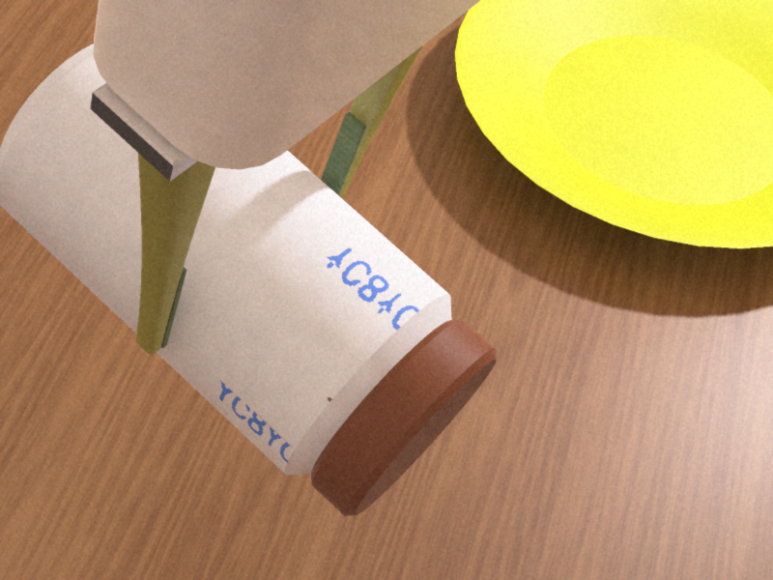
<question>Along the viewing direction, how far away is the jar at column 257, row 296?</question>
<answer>34.9 centimeters</answer>
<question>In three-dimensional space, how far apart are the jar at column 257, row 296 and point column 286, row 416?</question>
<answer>3.0 centimeters</answer>
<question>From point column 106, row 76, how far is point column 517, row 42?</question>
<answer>38.8 centimeters</answer>
